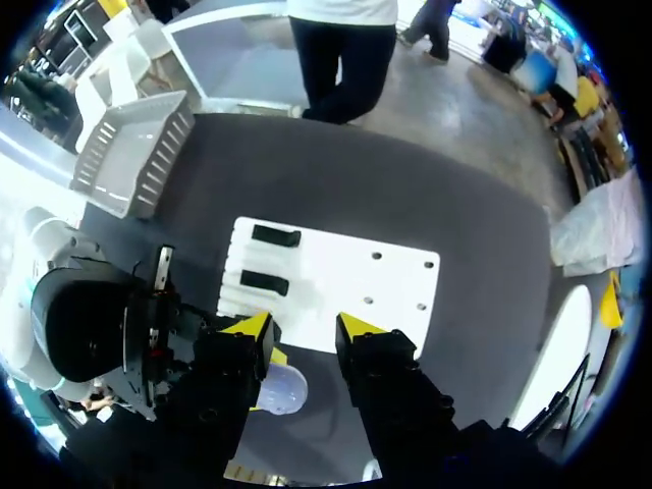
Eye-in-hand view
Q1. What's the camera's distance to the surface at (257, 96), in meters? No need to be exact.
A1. 1.15 meters.

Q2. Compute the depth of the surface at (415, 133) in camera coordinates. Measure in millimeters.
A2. 1080 millimeters.

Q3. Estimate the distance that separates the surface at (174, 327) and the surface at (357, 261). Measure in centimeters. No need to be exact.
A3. 22 centimeters.

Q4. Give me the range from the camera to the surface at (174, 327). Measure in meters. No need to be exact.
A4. 0.11 meters.

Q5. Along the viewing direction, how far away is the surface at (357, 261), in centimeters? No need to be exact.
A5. 28 centimeters.

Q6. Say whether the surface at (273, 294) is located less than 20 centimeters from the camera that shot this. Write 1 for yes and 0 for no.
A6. 0

